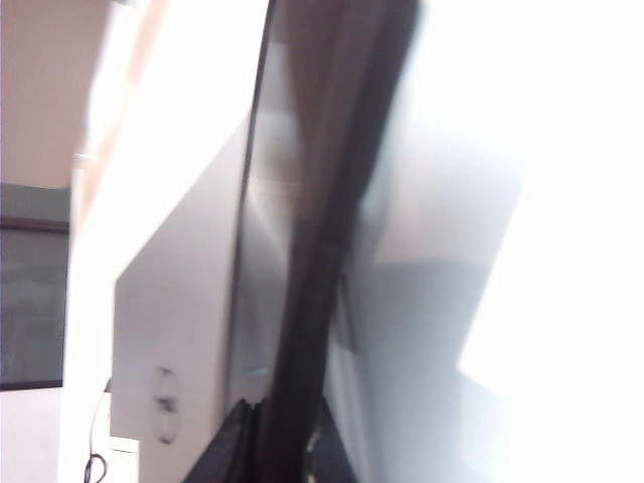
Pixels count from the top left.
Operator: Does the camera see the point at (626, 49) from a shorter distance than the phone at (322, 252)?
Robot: yes
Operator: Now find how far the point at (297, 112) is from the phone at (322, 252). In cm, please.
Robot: It's about 4.0 cm.
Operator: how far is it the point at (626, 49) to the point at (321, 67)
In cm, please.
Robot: My estimate is 6.8 cm.
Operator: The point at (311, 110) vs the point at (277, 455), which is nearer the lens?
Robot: The point at (277, 455) is in front.
